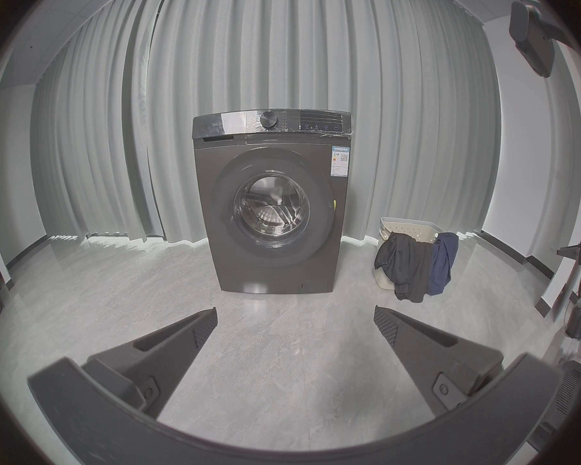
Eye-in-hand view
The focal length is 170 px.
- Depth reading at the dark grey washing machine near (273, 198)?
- 64.5 centimeters
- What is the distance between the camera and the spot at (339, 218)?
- 67.1 centimeters
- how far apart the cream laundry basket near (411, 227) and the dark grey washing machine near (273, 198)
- 86.6 centimeters
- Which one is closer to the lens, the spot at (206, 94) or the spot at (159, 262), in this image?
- the spot at (206, 94)
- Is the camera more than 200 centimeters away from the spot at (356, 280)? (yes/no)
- no
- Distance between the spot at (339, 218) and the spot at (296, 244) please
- 20.5 centimeters
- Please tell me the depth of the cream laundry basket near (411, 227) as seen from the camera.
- 90.4 centimeters
